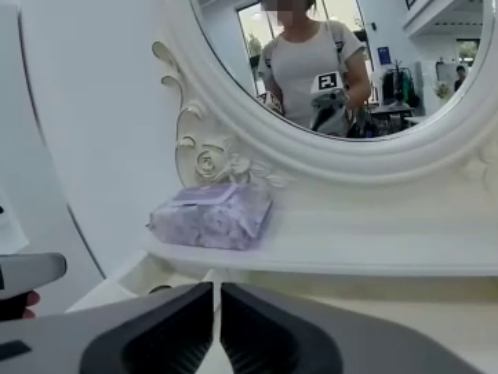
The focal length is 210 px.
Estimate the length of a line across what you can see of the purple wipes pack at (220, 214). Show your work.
Physical span ≈ 16.1 cm
Endpoints: (154, 209), (267, 218)
Span in pixels = √((267 − 154)² + (218 − 209)²) = 113 px
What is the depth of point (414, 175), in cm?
20.4
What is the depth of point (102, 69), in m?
0.45
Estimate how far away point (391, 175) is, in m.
0.22
